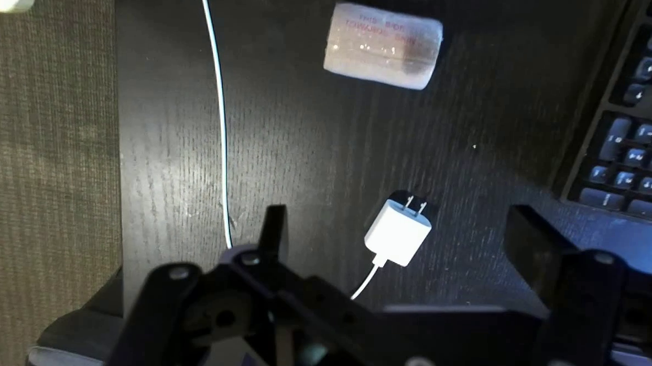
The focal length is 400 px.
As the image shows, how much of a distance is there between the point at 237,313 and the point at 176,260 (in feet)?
0.992

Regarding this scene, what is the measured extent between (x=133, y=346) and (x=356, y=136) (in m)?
0.281

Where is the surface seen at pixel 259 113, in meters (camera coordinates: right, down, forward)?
(-0.057, -0.059, 0.344)

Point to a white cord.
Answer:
[221, 109]

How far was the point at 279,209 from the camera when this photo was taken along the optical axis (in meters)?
0.152

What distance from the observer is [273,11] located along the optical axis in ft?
1.047

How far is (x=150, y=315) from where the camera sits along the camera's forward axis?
0.301 feet

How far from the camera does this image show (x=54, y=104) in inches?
38.60

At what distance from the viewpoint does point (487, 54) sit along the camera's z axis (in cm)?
32.0

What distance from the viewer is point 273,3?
0.317 metres

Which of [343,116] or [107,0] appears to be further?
[107,0]

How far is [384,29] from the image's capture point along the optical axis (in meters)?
0.279

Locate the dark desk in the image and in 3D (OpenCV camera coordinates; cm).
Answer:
[310, 170], at (-1.4, -1.1, 35.7)

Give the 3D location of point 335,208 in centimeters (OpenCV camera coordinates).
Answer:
(0.9, 2.3, 36.6)

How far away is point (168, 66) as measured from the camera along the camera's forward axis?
33.7cm

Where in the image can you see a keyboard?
(637, 164)

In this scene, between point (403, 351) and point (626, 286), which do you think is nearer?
point (403, 351)

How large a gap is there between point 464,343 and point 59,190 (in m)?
1.200

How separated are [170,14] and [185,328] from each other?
0.299 metres

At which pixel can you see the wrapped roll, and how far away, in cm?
(383, 48), 28.0 cm

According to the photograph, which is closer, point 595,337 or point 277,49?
point 595,337

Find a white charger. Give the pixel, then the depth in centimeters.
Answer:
(397,236), 34.8 centimeters
